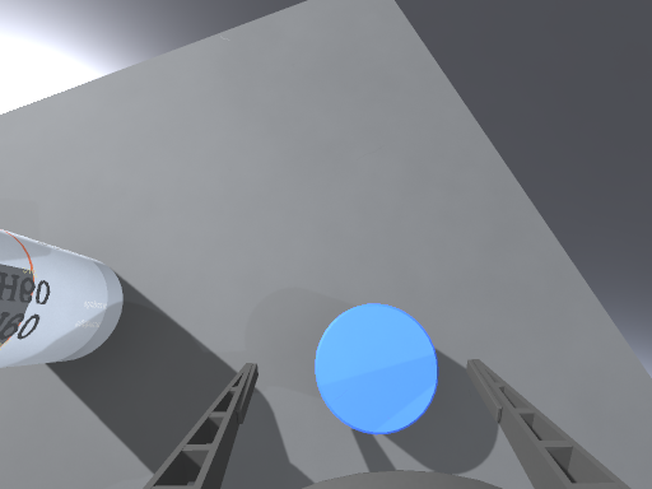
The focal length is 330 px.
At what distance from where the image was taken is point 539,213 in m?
0.220

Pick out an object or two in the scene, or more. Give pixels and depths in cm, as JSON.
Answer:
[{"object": "cylinder", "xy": [376, 368], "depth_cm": 15.0}]

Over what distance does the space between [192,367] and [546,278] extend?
0.223 m

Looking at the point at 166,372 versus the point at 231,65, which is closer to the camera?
the point at 166,372

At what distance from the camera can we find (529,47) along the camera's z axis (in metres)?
0.255

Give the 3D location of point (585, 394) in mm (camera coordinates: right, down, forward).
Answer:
(149, 86, 191)

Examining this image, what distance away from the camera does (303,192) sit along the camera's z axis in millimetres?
225

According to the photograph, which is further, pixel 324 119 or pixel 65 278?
pixel 324 119

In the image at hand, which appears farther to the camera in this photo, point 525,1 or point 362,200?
point 525,1

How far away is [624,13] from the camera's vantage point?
0.863ft

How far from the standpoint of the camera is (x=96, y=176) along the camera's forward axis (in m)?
0.229

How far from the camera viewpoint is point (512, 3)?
0.874 feet

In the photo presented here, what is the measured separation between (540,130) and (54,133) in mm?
347

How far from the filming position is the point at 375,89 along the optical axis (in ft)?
0.806

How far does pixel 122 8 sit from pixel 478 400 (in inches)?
15.08

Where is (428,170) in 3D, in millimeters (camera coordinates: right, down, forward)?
(70, -51, 229)

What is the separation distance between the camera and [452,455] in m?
0.184

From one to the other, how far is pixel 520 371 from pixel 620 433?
6.1 centimetres
